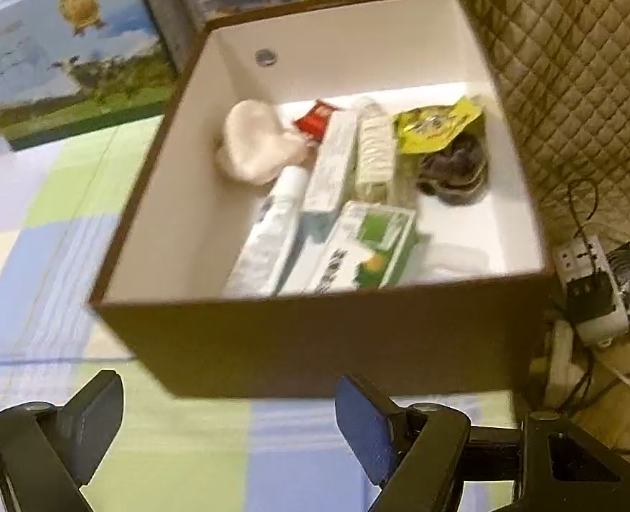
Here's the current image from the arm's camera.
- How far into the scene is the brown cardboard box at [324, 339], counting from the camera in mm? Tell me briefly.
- Roughly 281 mm from the viewpoint.
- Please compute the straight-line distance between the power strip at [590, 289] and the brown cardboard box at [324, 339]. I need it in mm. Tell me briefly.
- About 472 mm.
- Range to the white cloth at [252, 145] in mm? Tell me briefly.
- 452 mm from the camera.
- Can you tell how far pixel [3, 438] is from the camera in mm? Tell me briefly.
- Roughly 74 mm.
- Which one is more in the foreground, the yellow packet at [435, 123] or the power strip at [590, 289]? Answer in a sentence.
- The yellow packet is nearer the lens.
